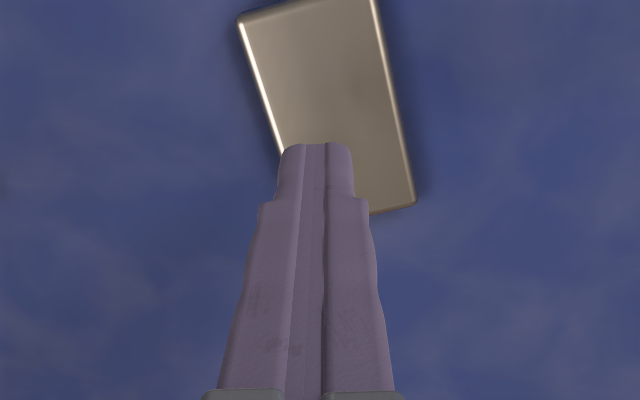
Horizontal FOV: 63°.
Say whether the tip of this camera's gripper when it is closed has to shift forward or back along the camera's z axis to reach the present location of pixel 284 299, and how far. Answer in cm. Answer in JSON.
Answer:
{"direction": "back", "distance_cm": 7.1}

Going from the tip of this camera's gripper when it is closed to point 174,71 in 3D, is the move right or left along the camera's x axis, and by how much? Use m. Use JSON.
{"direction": "left", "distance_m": 0.053}

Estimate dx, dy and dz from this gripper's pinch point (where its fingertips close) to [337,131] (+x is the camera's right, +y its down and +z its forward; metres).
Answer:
(0.007, -0.015, 0.027)

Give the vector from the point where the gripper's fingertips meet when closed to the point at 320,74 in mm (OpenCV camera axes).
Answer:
(1, -34, 16)

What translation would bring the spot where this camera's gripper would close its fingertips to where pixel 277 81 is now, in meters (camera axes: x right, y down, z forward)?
(-0.014, -0.032, 0.018)

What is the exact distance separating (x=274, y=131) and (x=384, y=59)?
48 mm

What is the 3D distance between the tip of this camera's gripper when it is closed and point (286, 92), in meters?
0.036

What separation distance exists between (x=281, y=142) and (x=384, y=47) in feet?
0.168

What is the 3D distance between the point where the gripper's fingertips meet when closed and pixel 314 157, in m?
0.014

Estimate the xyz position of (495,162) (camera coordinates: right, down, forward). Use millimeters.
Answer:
(71, -15, 209)

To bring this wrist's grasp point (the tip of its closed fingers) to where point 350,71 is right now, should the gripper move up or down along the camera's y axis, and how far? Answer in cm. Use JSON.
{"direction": "up", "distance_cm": 3.5}

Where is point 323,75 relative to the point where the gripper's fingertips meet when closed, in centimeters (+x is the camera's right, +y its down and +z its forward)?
(0.2, -3.4, 1.7)

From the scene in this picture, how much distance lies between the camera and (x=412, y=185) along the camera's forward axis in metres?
0.206

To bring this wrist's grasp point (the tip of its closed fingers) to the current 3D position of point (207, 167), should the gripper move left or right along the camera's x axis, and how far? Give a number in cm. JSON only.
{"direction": "left", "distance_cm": 4.5}

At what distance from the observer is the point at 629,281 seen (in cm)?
23.7

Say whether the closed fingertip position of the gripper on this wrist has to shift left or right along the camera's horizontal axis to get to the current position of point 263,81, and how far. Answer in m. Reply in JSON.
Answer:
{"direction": "left", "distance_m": 0.019}

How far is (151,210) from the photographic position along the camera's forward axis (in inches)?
8.72

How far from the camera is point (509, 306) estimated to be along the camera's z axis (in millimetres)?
245

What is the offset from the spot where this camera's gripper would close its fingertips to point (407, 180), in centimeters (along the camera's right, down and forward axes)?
(3.5, 0.3, 3.6)

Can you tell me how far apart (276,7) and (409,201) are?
0.293 feet
